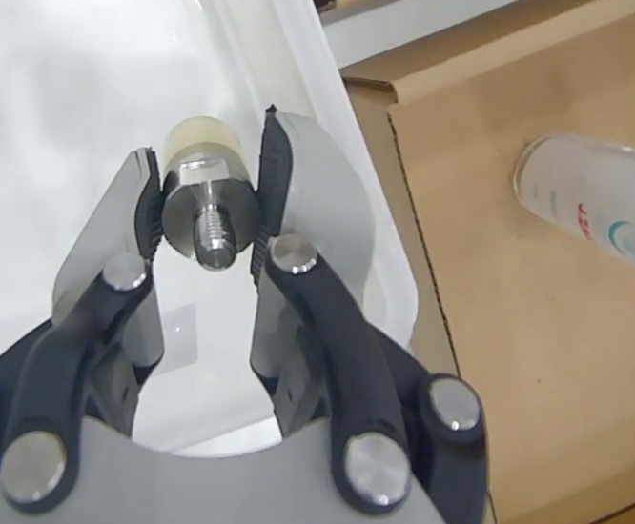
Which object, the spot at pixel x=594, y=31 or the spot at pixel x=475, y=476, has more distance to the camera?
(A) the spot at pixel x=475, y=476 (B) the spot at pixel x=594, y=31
B
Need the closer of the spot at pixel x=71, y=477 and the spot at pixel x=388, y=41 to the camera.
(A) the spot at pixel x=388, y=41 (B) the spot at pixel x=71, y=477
B
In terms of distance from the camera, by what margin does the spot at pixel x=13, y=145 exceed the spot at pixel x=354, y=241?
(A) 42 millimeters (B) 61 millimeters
B
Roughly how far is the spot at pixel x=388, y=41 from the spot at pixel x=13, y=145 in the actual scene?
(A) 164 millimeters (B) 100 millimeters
A
